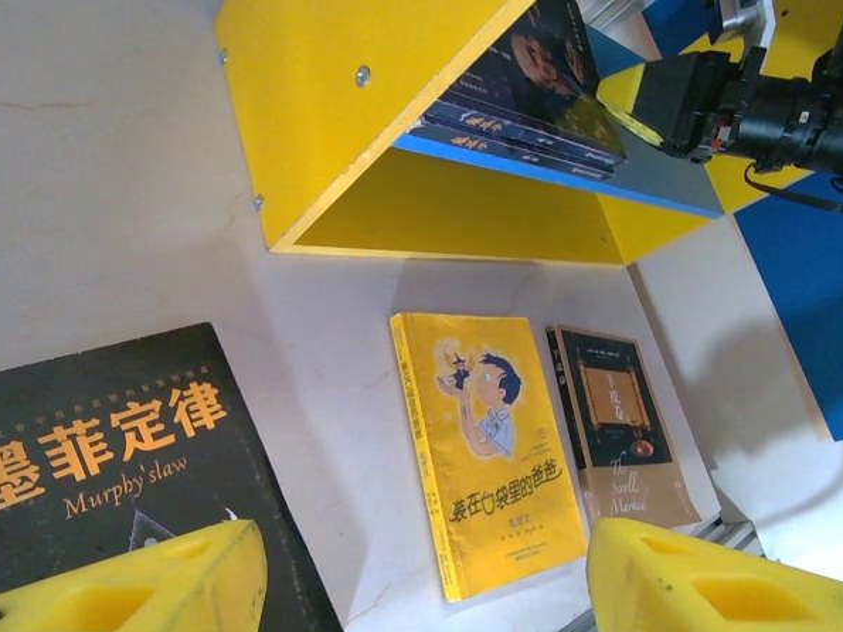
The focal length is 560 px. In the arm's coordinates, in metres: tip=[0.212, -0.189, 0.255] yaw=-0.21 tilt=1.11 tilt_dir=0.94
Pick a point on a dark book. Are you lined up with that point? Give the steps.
Dark book: at (106, 454)
Going straight down, the gripper lands at: (96, 611)
Offset right in the picture ≈ -0.017 m
Offset up in the picture ≈ 0.068 m
Picture right, in the arm's axes = (cos(yaw), sin(yaw)) = (cos(-0.21), sin(-0.21)) = (0.978, -0.208)
Picture up, in the arm's axes = (-sin(yaw), cos(yaw)) = (0.208, 0.978)
Move = offset right * picture right + offset up * picture up = -0.017 * (0.978, -0.208) + 0.068 * (0.208, 0.978) = (-0.002, 0.070) m
New position = tip + move = (0.212, -0.189) + (-0.002, 0.070) = (0.210, -0.119) m
Length of the move = sqrt((-0.002)^2 + 0.070^2) = 0.070 m
Lined up (within 0.02 m)? 0.070 >= 0.02, so no
